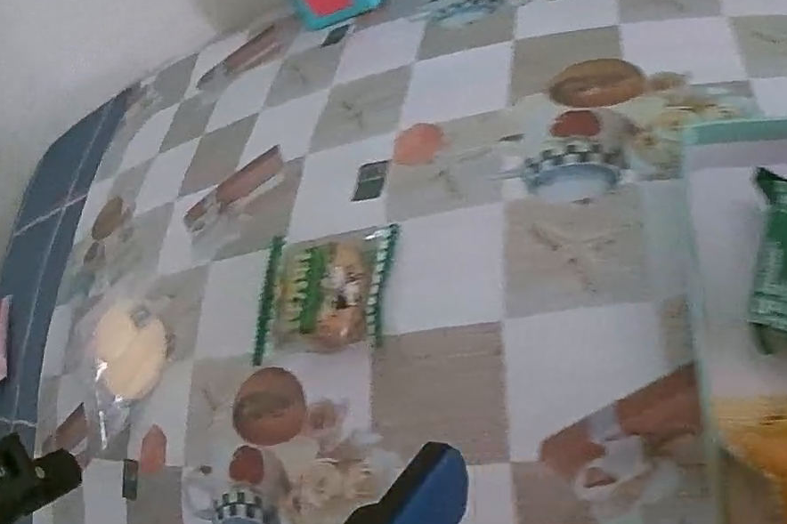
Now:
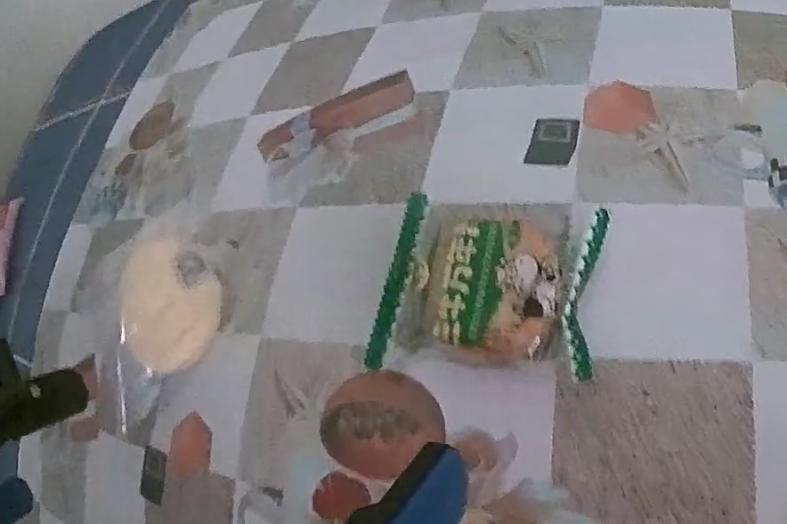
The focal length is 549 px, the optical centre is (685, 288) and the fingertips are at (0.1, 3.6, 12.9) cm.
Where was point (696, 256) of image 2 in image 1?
[464, 246]
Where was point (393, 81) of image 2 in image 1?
[270, 155]
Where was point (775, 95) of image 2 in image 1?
[537, 105]
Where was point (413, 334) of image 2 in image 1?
[284, 339]
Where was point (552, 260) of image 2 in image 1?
[356, 266]
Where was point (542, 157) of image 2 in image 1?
[364, 193]
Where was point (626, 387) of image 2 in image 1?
[413, 352]
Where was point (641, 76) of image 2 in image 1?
[435, 114]
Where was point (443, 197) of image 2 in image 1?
[298, 237]
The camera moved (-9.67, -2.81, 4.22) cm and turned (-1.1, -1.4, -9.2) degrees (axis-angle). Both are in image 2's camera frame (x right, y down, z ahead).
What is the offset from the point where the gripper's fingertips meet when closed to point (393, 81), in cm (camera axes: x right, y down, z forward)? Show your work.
In image 1: (270, 155)
Lens distortion: too large to triangulate
Depth by eye ≈ 23.3 cm
Right of the camera ≈ -14.7 cm
Down from the camera ≈ -10.4 cm
Offset = (right, down, depth) - fingertips = (-14.7, -10.4, 23.3) - (0.1, 3.6, 12.9) = (-14.8, -14.0, 10.4) cm
Between the fingers? no
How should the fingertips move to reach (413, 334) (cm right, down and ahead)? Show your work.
In image 1: (284, 339)
Lens distortion: too large to triangulate
Depth by eye ≈ 18.3 cm
Right of the camera ≈ -10.0 cm
Down from the camera ≈ 1.7 cm
Offset = (right, down, depth) - fingertips = (-10.0, 1.7, 18.3) - (0.1, 3.6, 12.9) = (-10.1, -1.9, 5.4) cm
Between the fingers? no
